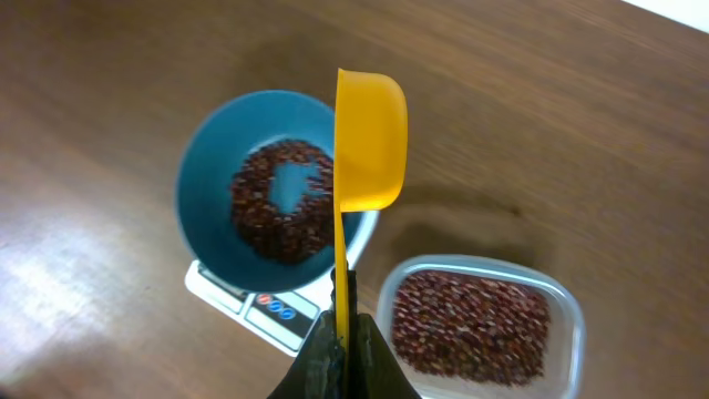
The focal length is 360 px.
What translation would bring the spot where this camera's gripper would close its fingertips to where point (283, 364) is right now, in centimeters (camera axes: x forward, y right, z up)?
(28.7, -7.3, -14.1)

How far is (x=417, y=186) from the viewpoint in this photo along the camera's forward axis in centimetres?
37.8

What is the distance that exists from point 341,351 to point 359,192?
7.5 centimetres

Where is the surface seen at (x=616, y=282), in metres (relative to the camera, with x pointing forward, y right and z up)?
(0.342, 0.254, -0.079)

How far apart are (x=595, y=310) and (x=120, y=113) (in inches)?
22.44

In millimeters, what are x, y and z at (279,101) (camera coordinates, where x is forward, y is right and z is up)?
(311, -62, 85)

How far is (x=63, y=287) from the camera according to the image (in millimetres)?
429

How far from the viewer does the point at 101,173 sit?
1.429ft

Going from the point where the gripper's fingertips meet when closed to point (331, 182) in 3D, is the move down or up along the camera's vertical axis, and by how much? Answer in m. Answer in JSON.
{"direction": "up", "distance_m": 0.051}

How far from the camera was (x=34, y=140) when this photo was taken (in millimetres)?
455

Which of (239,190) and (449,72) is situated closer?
(239,190)

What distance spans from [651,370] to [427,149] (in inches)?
11.61

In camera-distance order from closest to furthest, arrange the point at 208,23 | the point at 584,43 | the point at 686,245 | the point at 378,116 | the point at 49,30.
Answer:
the point at 378,116, the point at 686,245, the point at 584,43, the point at 208,23, the point at 49,30

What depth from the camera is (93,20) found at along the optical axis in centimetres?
45.9

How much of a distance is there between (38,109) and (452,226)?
1.753ft

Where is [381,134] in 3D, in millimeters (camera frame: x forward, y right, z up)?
(141, 12, 25)

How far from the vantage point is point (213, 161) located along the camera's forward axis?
1.101ft

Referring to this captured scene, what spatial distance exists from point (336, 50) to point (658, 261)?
0.389 metres

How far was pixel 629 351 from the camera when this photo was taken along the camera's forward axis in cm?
33.5

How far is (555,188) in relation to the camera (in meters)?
0.357

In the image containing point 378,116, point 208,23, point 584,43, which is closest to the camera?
point 378,116

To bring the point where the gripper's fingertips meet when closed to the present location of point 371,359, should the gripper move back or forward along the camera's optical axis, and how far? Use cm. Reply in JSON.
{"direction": "back", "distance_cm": 2.8}

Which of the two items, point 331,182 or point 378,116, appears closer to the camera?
point 378,116

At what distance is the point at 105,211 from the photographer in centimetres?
43.0

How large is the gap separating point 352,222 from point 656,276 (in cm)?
29.2

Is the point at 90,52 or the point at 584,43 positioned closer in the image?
the point at 584,43

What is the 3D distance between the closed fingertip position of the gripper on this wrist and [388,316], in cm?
22.4
